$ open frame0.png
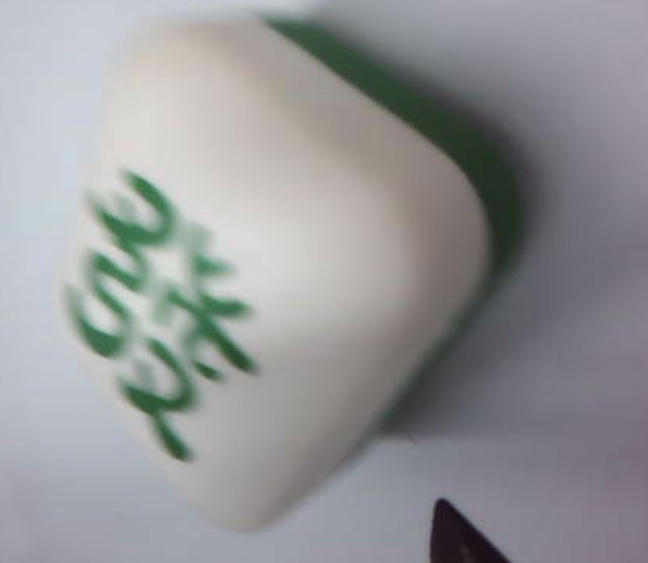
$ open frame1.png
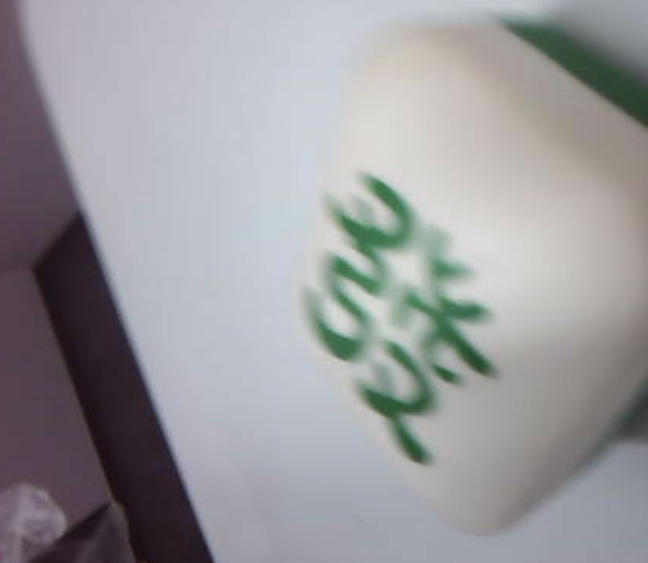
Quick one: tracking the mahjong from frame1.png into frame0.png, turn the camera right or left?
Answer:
Left
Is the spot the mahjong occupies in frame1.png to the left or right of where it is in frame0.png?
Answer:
Right
